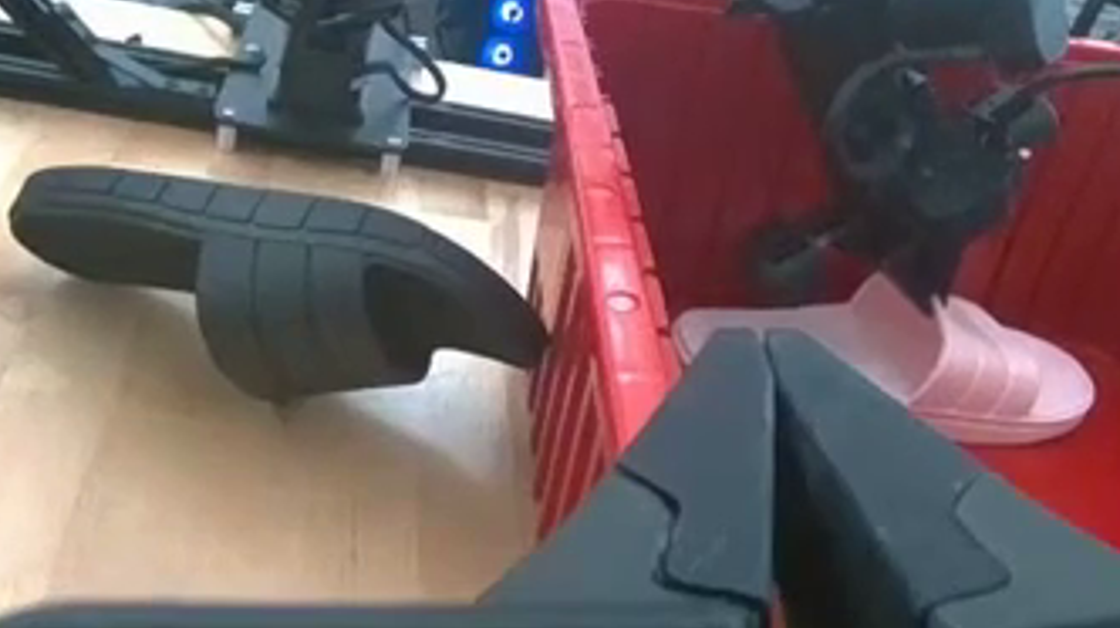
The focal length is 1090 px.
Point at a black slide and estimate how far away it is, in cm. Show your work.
Position in the image: (335, 285)
Edges: (262, 395), (289, 194)
Size in pixels = √((289 - 262)² + (395 - 194)²) = 203 px
True size ≈ 9.3 cm
Distance = focal length × true size / size in pixels = 1090 × 9.3 / 203 = 49.9 cm
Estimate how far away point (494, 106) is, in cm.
87.9
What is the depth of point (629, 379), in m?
0.287
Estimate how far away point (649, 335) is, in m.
0.307
